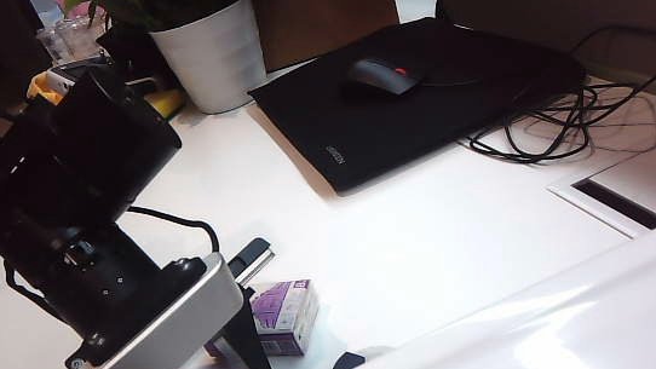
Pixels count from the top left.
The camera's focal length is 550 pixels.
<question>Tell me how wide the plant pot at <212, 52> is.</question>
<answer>The plant pot at <212, 52> is approximately 14 cm in width.</answer>
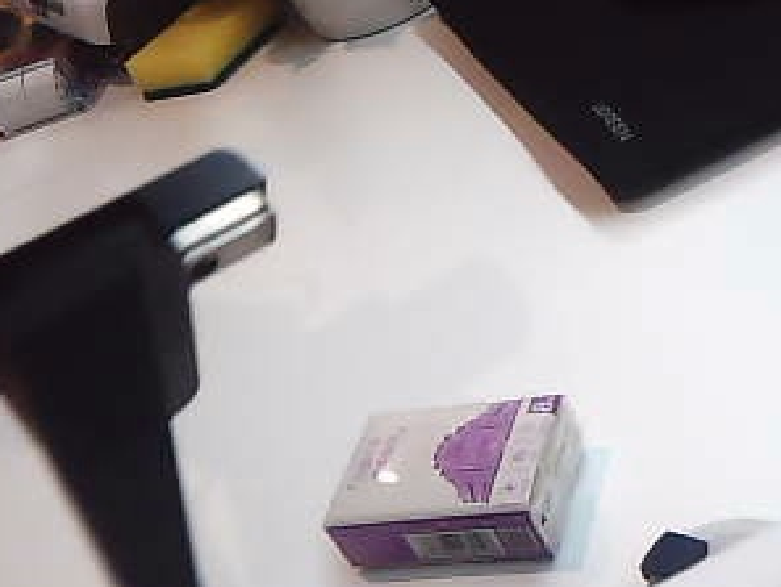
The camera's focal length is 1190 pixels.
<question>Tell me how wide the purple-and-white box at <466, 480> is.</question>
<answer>The purple-and-white box at <466, 480> is approximately 5 cm in width.</answer>
